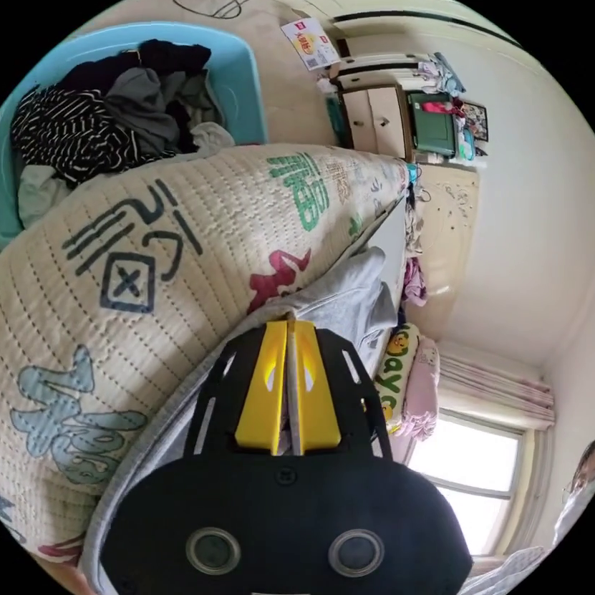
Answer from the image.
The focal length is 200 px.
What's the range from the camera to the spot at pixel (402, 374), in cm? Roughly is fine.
135 centimetres, roughly.
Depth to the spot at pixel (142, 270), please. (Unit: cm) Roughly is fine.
The spot at pixel (142, 270) sits about 9 centimetres away.
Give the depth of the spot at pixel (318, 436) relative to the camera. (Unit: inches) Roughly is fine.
About 2 inches from the camera.
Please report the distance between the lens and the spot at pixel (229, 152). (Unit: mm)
About 150 millimetres.
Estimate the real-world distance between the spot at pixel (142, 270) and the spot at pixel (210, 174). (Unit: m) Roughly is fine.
Close to 0.09 metres.
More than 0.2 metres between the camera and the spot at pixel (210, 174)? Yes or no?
no
